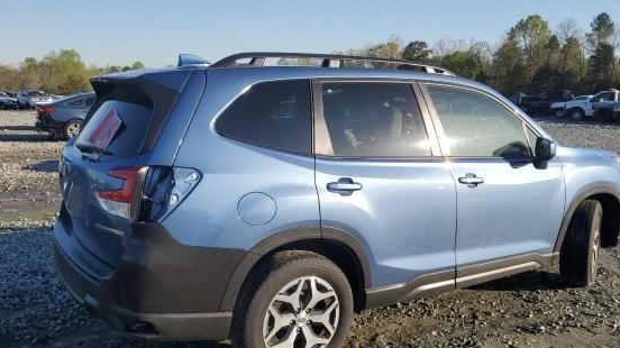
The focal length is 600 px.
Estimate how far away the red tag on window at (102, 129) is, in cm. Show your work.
Edge pixels: (113, 108), (89, 147)
True size ≈ 28.1 cm
Size in the image = √((113 − 89)² + (147 − 108)²) = 46 px
Depth = focal length × true size / size in the image = 600 × 28.1 / 46 = 366.5 cm
